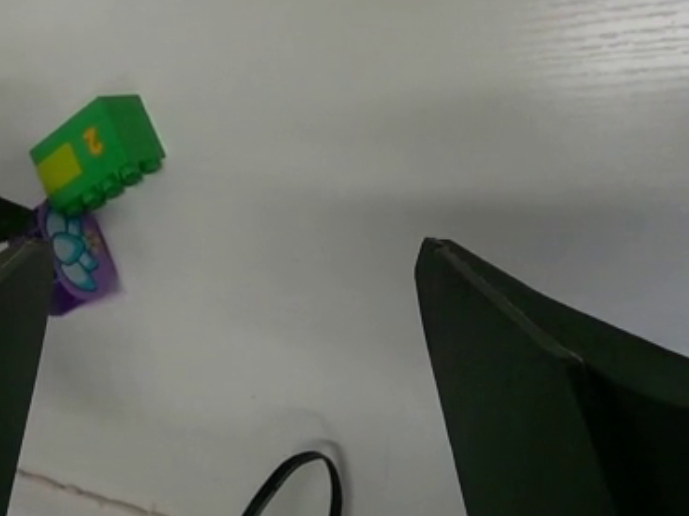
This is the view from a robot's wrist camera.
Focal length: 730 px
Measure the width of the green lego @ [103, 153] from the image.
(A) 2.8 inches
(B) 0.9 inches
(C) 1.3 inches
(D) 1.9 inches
(D) 1.9 inches

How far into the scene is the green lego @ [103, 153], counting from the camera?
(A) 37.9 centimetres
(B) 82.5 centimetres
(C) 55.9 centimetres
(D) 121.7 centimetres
(A) 37.9 centimetres

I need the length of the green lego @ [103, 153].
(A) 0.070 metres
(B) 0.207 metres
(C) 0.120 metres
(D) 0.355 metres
(A) 0.070 metres

